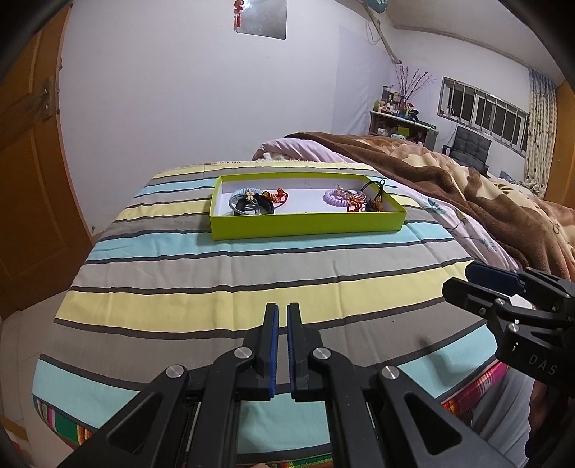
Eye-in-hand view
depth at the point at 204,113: 1.095 meters
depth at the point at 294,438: 0.106 meters
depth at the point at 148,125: 0.917 meters
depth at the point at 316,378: 0.069 meters
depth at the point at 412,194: 0.546 meters
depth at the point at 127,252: 0.240 meters
